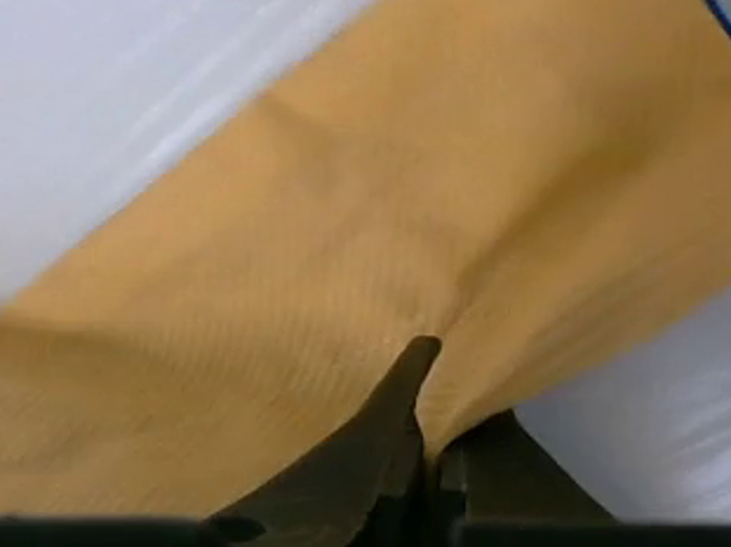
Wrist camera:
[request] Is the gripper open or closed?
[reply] Closed, or nearly closed
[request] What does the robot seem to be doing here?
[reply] It seems to be pinching a piece of cloth to move or fold it.
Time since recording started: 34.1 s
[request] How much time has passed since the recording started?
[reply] 34.1 seconds have passed since the recording started.
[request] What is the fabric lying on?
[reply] The fabric is on a shiny, whitish surface.
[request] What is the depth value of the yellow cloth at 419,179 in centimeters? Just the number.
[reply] 14.5
